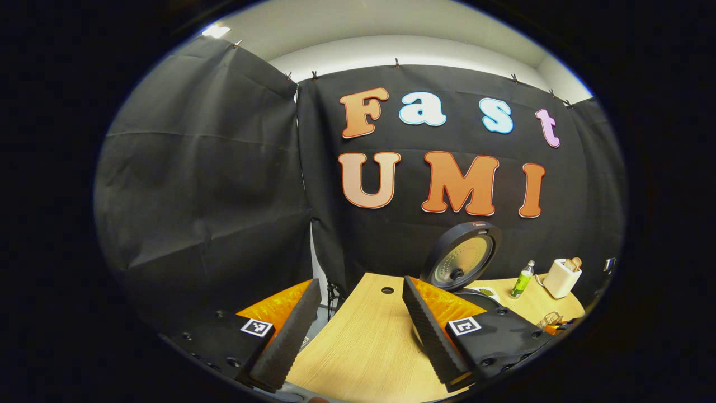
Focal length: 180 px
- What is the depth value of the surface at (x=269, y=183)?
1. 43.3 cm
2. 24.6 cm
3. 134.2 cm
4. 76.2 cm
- 4
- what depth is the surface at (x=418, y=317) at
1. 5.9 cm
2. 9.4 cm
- 2
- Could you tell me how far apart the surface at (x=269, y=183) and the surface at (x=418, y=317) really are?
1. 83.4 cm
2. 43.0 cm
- 1
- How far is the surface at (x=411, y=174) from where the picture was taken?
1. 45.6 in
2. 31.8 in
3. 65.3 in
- 2
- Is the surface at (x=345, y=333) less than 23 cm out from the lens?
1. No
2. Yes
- 1
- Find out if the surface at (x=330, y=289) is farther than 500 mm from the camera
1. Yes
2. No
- 1
